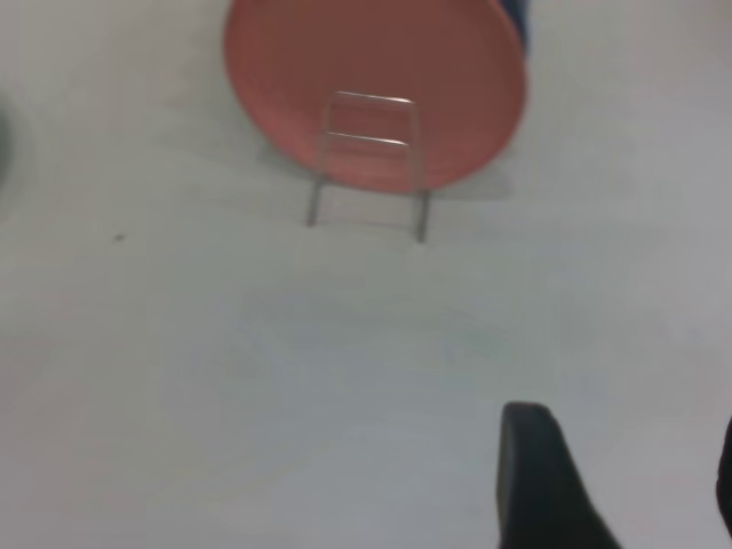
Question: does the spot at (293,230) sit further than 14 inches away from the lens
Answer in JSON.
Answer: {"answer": true}

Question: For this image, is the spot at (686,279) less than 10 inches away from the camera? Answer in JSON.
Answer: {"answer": false}

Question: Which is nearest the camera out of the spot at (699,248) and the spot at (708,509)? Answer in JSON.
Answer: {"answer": "spot at (708,509)"}

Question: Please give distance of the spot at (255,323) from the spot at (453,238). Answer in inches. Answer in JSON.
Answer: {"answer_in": 6.2}

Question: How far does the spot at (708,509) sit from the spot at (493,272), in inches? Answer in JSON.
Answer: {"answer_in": 7.9}

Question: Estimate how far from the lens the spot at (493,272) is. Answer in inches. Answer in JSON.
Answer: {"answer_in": 19.8}

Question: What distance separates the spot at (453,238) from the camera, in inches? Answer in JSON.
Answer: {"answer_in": 20.4}

